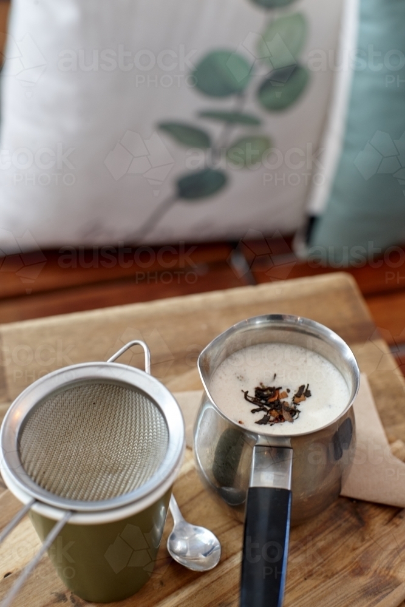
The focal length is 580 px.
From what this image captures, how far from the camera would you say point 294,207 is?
40.2 inches

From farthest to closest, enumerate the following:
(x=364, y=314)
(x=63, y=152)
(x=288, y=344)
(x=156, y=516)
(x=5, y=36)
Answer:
(x=5, y=36), (x=63, y=152), (x=364, y=314), (x=288, y=344), (x=156, y=516)

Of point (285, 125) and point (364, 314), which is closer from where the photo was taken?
point (364, 314)

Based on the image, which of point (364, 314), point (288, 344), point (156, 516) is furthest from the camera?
point (364, 314)

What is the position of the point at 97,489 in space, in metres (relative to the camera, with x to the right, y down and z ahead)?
(-0.06, 0.11, 0.35)

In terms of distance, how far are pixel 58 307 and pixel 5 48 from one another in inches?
15.4

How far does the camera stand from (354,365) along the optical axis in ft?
1.40

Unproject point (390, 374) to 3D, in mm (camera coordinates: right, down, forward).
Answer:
(189, 72, 587)

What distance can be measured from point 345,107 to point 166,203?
308 mm

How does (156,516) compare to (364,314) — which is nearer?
(156,516)

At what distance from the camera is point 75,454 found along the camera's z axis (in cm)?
38

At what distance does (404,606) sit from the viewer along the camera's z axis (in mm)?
439

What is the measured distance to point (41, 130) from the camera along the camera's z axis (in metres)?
0.82

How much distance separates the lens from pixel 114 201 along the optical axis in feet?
2.98

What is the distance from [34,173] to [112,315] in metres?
0.34

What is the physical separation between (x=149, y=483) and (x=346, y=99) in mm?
706

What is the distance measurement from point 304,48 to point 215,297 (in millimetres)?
416

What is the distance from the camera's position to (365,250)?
1.03m

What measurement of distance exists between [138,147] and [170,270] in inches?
9.6

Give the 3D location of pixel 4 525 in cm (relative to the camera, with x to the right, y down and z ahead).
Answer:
(-16, 18, 46)

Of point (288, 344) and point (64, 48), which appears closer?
point (288, 344)

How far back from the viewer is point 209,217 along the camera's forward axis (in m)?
0.98

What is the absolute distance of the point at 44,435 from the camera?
0.38 meters
